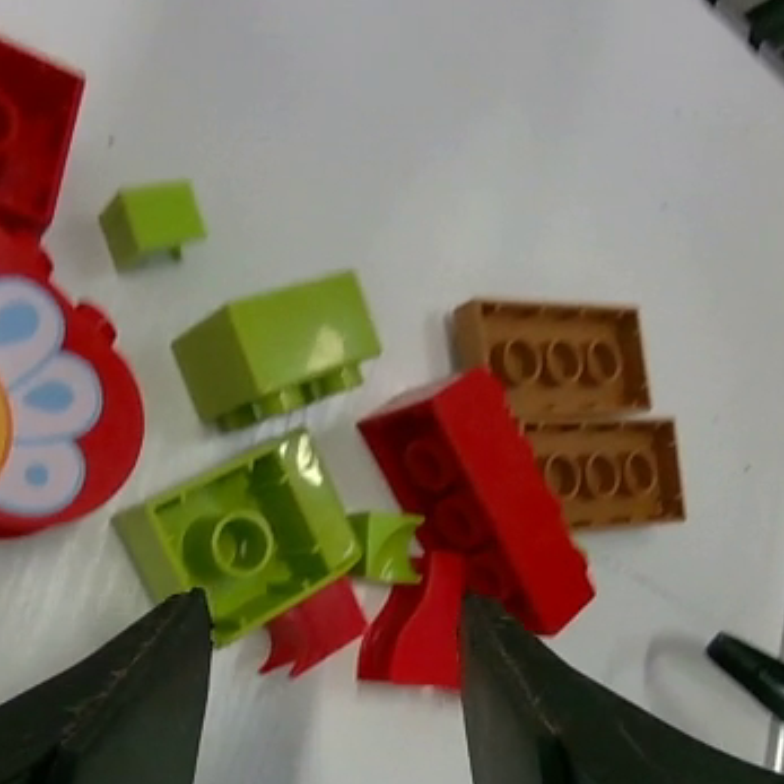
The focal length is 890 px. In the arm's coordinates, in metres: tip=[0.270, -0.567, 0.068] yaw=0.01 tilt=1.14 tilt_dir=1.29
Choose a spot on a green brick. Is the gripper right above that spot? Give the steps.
Green brick: pixel (254, 532)
Spot straight below the gripper: (253, 624)
Offset right in the picture: about 0.000 m
Offset up in the picture: about 0.018 m
Picture right, in the arm's axes = (cos(yaw), sin(yaw)) = (cos(0.01), sin(0.01)) = (1.000, 0.010)
Picture up, in the arm's axes = (-sin(yaw), cos(yaw)) = (-0.010, 1.000)
Move = offset right * picture right + offset up * picture up = 0.000 * (1.000, 0.010) + 0.018 * (-0.010, 1.000) = (0.000, 0.018) m
Goal = tip + move = (0.270, -0.567) + (0.000, 0.018) = (0.270, -0.549) m
Distance to move = sqrt(0.000^2 + 0.018^2) = 0.018 m
Lined up (within 0.02 m)? 0.018 < 0.02, so yes
